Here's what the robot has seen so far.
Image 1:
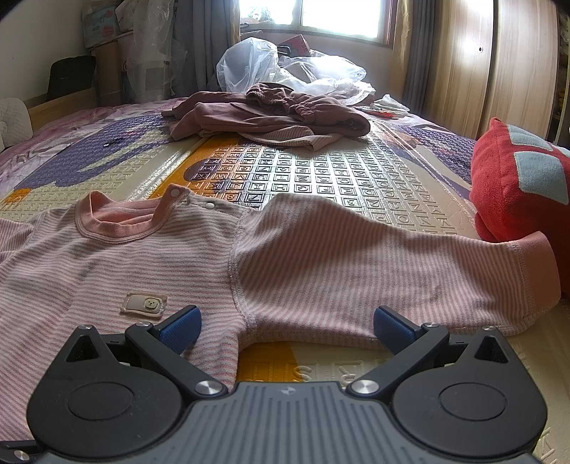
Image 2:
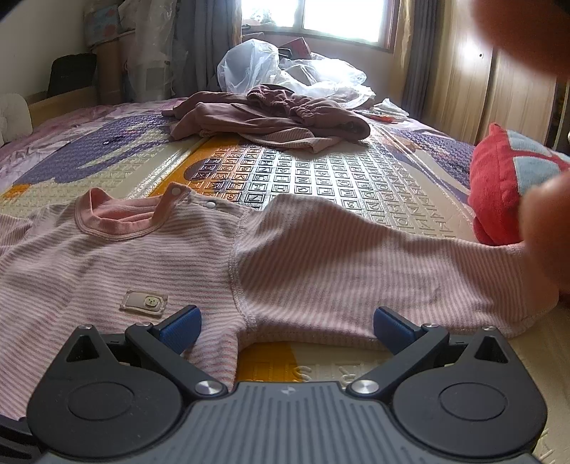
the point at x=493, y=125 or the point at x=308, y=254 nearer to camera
The point at x=308, y=254
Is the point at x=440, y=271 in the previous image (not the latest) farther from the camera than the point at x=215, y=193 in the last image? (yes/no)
No
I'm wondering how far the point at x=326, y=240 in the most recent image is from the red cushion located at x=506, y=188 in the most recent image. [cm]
About 17.2 cm
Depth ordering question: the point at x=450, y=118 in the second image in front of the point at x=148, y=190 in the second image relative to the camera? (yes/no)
No
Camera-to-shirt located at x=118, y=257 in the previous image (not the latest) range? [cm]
About 18.6 cm
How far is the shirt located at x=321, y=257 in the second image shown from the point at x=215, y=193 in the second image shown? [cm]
About 14.6 cm
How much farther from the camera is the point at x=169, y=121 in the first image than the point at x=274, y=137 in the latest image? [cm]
13.2 cm
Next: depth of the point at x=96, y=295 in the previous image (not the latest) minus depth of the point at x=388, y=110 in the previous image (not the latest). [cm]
About -87.1 cm
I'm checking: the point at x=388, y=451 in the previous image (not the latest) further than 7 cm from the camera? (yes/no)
No
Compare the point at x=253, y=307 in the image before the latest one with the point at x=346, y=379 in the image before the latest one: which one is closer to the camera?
The point at x=346, y=379 in the image before the latest one
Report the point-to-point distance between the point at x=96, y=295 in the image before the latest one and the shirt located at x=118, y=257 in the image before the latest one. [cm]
About 4.1 cm
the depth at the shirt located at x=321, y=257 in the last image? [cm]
About 19.3 cm
